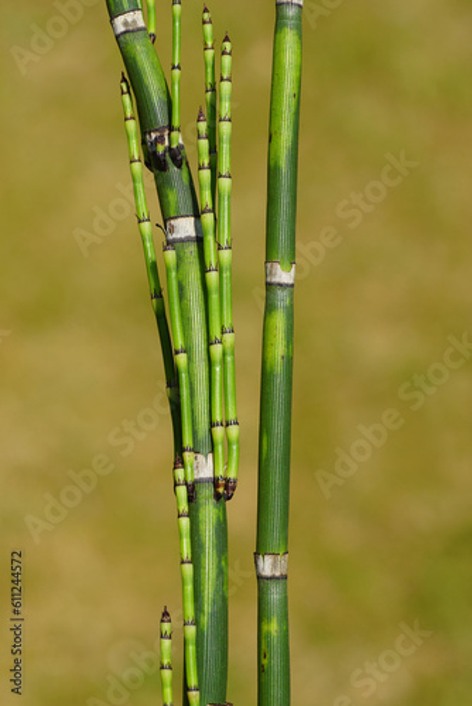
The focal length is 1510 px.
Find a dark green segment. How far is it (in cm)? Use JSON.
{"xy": [276, 421], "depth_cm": 40.1}
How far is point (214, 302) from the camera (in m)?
0.394
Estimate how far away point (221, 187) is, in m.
0.401
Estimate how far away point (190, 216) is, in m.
0.398
